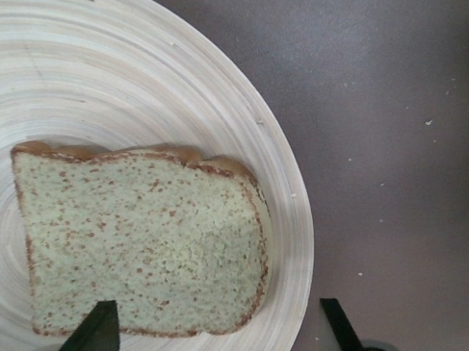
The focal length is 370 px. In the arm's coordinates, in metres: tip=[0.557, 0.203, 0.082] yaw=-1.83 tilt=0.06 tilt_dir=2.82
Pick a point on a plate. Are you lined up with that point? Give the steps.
Plate: pixel (51, 52)
Going straight down, the gripper lands at: (222, 267)
Offset right in the image ≈ -0.088 m
Offset up in the image ≈ 0.116 m
Image right, in the arm's axes = (cos(yaw), sin(yaw)) = (cos(-1.83), sin(-1.83)) = (-0.256, -0.967)
Image up, in the arm's axes = (-sin(yaw), cos(yaw)) = (0.967, -0.256)
Move = offset right × image right + offset up × image up = -0.088 × (-0.256, -0.967) + 0.116 × (0.967, -0.256) = (0.135, 0.055) m
Goal = tip + move = (0.557, 0.203) + (0.135, 0.055) = (0.692, 0.258) m
Length of the move = √(0.135² + 0.055²) = 0.146 m
Lined up (within 0.02 m)? 0.146 ≥ 0.02, so no
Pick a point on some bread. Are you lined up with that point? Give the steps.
Bread: pixel (156, 230)
Going straight down, the gripper lands at: (222, 267)
Offset right in the image ≈ -0.037 m
Offset up in the image ≈ 0.019 m
Image right, in the arm's axes = (cos(yaw), sin(yaw)) = (cos(-1.83), sin(-1.83)) = (-0.256, -0.967)
Image up, in the arm's axes = (-sin(yaw), cos(yaw)) = (0.967, -0.256)
Move = offset right × image right + offset up × image up = -0.037 × (-0.256, -0.967) + 0.019 × (0.967, -0.256) = (0.028, 0.031) m
Goal = tip + move = (0.557, 0.203) + (0.028, 0.031) = (0.585, 0.234) m
Length of the move = √(0.028² + 0.031²) = 0.042 m
Lined up (within 0.02 m)? 0.042 ≥ 0.02, so no
